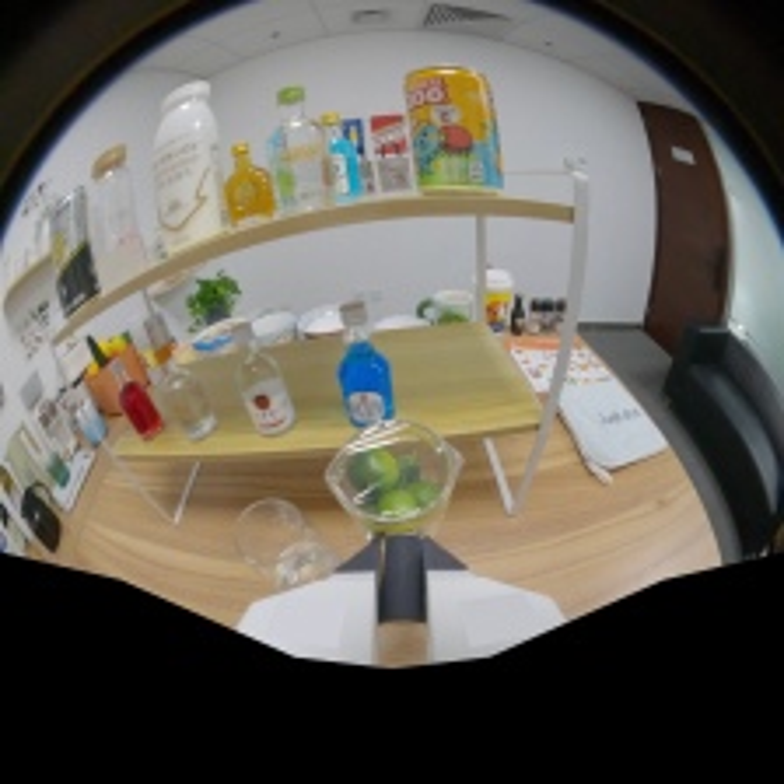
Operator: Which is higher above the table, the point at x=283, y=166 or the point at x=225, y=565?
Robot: the point at x=283, y=166
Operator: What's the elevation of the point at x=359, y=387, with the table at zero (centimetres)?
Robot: 20.2 cm
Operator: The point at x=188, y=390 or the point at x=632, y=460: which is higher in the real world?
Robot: the point at x=188, y=390
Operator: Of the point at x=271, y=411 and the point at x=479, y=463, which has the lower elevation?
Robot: the point at x=479, y=463
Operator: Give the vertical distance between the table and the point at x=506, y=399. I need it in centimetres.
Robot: 15.9 cm
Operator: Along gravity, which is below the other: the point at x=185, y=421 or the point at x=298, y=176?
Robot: the point at x=185, y=421
